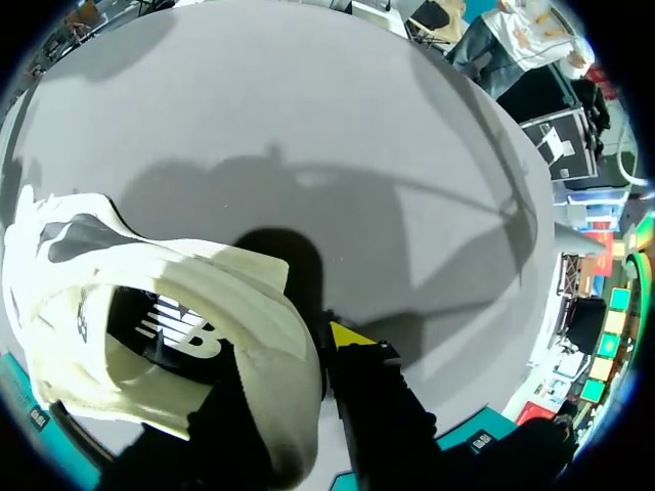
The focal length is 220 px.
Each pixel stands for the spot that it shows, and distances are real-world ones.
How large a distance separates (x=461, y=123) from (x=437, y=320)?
23.4cm

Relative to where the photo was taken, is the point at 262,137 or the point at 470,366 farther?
the point at 470,366

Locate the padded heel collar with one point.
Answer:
(268, 307)

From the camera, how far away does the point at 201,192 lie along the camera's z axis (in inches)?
5.06

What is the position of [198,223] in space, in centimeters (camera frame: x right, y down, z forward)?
(-8.2, -1.4, 12.9)

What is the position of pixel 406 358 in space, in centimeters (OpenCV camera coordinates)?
(8.5, 11.2, 17.9)

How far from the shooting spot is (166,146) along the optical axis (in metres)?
0.118

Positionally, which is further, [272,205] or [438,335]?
[438,335]

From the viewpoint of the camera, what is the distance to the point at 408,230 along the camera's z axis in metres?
0.172

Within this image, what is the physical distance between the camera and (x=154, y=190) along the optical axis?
4.64 inches

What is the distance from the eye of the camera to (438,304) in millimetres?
186

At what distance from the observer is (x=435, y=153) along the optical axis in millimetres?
180

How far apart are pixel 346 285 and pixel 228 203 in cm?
10.2

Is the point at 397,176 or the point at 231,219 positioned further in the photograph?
the point at 397,176

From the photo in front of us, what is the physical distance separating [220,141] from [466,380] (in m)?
0.406

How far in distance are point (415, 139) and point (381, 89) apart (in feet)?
0.195

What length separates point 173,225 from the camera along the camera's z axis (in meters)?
0.124

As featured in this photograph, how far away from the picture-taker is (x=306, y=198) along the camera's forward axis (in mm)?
148
